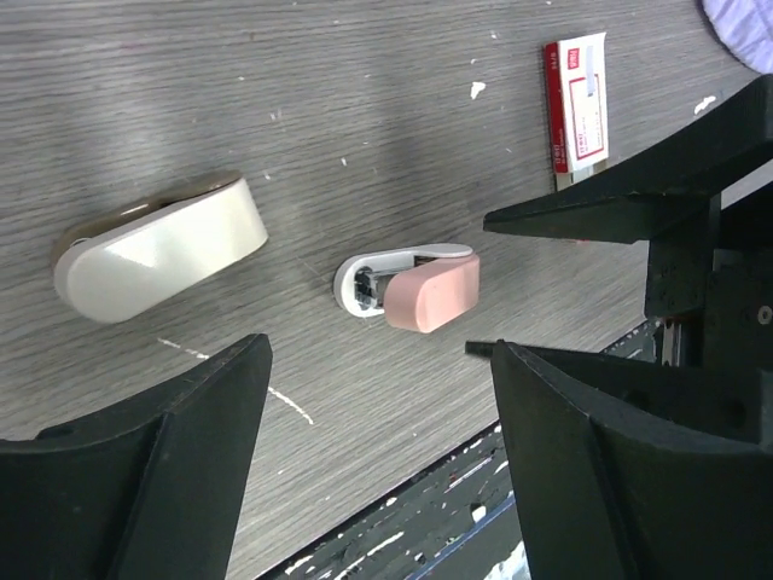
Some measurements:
### If the gripper moves 3.4 inches in the direction it points, is it still short of the red-and-white box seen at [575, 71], or not? True or false?
true

### Please say if the small pink stapler is on the left or right of the tool.
right

### Left or right of the gripper: the red-and-white box?
right

### If the gripper moves 2.3 inches in the direction it points, is it still short of the small pink stapler, or not? True or false?
false

